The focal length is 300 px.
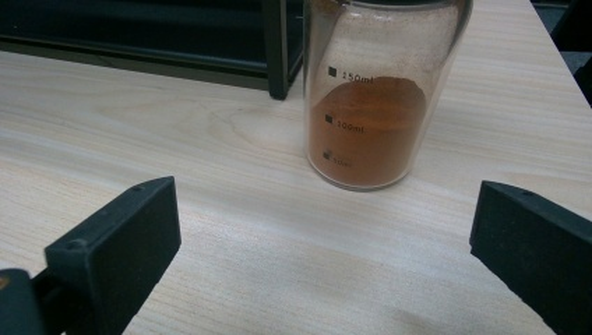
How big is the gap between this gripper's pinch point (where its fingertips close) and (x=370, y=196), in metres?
0.10

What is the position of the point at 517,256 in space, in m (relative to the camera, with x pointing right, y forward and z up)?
(0.058, 0.079, -0.023)

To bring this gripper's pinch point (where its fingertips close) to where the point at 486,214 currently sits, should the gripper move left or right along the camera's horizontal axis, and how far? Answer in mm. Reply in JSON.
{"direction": "right", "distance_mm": 47}

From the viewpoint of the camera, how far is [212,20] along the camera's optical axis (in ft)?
1.13

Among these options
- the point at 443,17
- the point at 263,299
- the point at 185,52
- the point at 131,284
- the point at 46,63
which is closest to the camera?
the point at 131,284

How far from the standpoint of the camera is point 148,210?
0.07m

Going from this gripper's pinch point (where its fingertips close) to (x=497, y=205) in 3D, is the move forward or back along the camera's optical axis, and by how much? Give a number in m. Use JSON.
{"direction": "back", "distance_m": 0.028}

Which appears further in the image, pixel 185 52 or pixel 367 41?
pixel 185 52

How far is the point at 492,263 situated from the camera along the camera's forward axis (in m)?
0.09

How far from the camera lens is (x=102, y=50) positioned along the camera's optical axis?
31.4 cm

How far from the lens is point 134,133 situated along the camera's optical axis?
253mm

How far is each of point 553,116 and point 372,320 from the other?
0.24m

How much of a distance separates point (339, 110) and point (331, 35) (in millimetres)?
40

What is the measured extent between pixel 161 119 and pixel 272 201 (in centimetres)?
13.7

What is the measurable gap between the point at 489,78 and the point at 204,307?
0.32 meters

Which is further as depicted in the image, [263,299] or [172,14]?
[172,14]

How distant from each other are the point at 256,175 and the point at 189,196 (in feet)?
0.16

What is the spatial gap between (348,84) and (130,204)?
0.386ft

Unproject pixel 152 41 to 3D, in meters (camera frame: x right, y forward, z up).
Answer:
(-0.146, 0.309, 0.129)

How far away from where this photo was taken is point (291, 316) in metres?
0.15

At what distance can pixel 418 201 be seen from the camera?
201 mm

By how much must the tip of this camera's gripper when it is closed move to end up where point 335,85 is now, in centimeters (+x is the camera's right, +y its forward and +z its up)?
(1.2, 4.6, 4.9)

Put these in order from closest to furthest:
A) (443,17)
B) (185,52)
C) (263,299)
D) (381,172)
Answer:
(443,17) → (263,299) → (381,172) → (185,52)

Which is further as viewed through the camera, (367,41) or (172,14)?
(172,14)

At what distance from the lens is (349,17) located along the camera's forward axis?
13.5 centimetres

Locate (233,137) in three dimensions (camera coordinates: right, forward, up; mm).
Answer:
(-50, 246, 24)

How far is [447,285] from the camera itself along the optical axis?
0.16 metres
